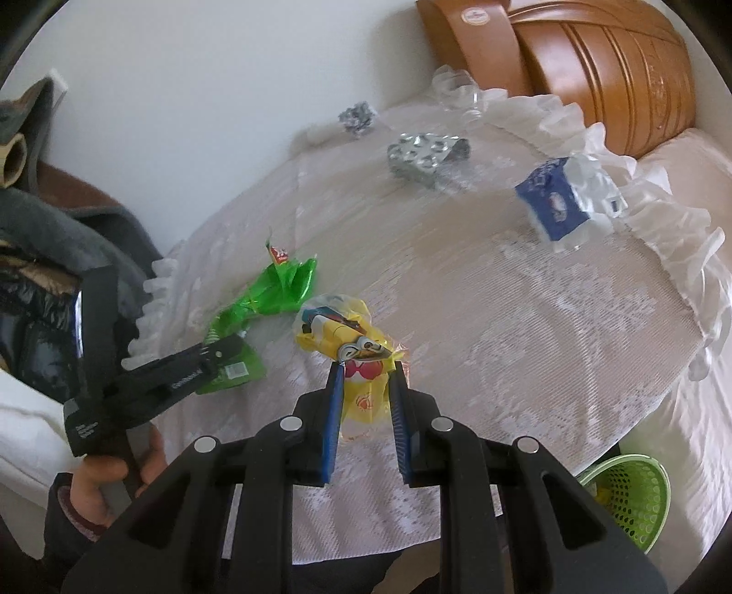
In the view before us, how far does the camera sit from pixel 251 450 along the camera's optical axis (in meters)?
0.065

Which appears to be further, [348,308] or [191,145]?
[191,145]

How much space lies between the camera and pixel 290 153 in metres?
0.478

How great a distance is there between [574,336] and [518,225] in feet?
0.336

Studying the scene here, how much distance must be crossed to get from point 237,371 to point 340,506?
0.124 m

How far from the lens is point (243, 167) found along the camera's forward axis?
46.9cm

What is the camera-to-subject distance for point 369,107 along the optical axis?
0.365 metres

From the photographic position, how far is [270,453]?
6.4 centimetres

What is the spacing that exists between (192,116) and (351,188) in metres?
0.360

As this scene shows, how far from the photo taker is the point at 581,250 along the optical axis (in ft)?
0.548

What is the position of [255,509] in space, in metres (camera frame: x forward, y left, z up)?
(0.045, 0.023, -0.044)

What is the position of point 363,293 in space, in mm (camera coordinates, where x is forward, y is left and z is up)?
(236, 1, 7)

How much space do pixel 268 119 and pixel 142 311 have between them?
0.447m

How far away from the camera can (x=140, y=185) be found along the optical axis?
0.407 meters

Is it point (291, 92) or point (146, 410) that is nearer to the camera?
point (146, 410)

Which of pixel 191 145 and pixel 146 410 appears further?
pixel 191 145

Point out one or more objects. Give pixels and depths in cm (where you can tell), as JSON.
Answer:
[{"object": "green mesh basket", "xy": [636, 498]}, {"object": "yellow wrapper", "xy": [362, 389], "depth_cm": 12.8}, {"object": "wooden headboard", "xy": [595, 69]}, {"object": "blue packet", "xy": [554, 206], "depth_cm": 15.2}, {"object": "silver foil wrapper", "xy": [426, 156], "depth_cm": 24.7}, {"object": "small crumpled foil ball", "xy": [357, 117], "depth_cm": 37.5}]

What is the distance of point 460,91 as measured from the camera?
0.349 meters
